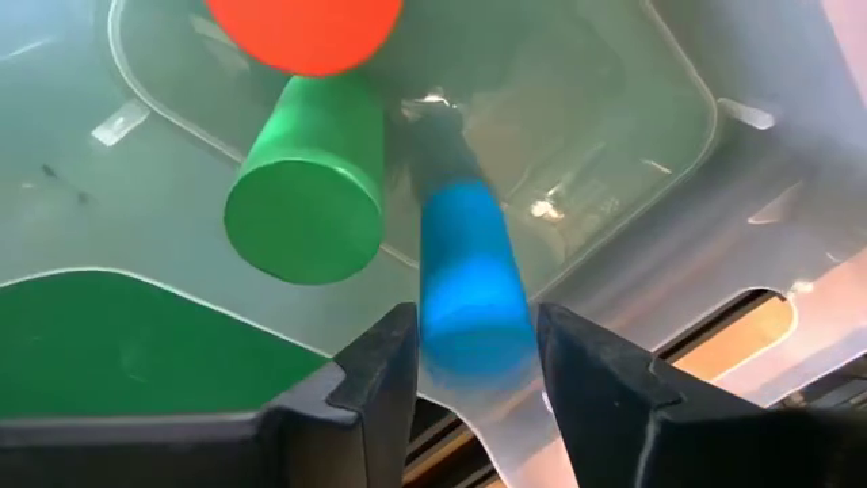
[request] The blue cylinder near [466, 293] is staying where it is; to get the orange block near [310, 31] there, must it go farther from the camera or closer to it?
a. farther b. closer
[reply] a
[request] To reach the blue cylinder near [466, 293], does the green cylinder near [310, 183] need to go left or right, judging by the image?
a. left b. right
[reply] b
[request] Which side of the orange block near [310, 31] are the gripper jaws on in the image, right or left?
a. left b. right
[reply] b
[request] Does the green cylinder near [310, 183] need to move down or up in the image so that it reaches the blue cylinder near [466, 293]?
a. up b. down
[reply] b
